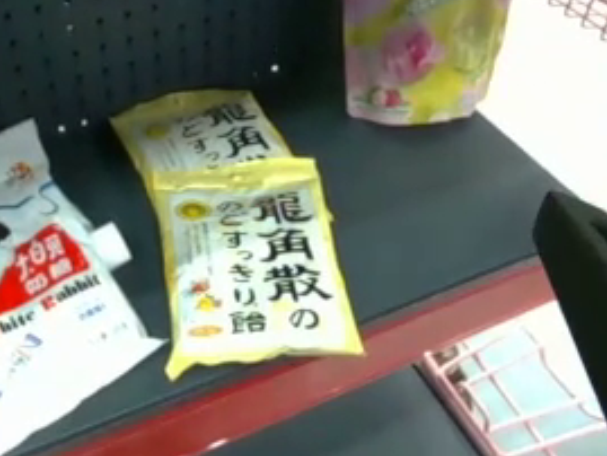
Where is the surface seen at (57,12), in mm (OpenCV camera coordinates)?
(-196, -172, 572)

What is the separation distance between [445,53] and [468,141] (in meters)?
0.082

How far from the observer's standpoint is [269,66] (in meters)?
0.714

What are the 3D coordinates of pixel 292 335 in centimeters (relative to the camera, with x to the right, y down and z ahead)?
(-0.9, 7.2, 49.7)

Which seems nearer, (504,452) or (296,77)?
(296,77)

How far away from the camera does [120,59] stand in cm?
62.8

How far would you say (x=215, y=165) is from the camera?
60.7 centimetres

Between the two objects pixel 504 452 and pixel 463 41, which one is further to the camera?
pixel 504 452

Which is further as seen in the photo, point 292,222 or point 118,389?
point 292,222

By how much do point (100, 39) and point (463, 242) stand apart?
1.114 ft

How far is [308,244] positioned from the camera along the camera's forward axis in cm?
55.1

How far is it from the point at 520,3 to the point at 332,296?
0.383 metres

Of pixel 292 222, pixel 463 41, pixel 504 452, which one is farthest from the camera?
pixel 504 452

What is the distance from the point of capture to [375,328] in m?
0.542

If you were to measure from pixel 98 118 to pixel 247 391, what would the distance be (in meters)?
0.300

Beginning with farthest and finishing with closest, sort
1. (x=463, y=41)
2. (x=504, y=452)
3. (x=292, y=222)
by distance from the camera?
(x=504, y=452), (x=463, y=41), (x=292, y=222)

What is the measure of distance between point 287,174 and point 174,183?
92 millimetres

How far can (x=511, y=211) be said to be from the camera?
639mm

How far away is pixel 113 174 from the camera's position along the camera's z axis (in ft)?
2.018

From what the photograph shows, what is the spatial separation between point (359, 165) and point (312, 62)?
5.51 inches

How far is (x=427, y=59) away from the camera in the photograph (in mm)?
666

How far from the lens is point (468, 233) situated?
0.615m

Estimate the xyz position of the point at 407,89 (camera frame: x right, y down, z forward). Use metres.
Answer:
(0.089, -0.121, 0.673)
